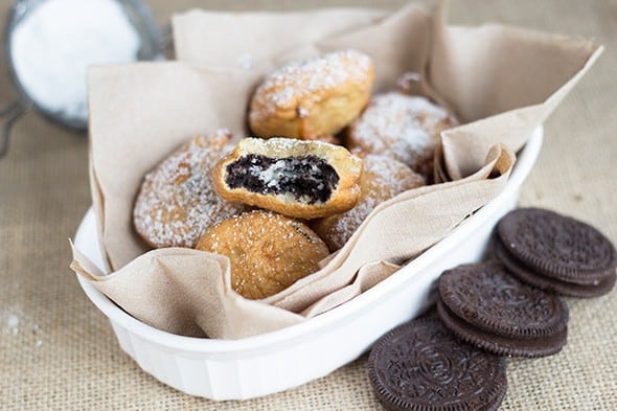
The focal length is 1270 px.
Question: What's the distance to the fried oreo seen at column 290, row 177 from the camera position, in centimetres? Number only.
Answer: 44.4

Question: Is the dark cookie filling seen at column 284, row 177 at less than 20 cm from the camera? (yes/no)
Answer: no

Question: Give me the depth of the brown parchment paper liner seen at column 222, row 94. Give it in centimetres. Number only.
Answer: 52.4

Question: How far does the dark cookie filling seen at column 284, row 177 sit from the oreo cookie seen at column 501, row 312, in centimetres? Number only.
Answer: 9.1

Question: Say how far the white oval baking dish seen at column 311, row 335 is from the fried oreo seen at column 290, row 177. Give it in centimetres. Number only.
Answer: 5.7

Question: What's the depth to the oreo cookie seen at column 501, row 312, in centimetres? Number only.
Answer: 45.0

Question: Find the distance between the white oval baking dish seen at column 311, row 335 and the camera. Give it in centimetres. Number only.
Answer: 42.7

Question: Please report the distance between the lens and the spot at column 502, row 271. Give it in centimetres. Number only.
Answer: 47.6

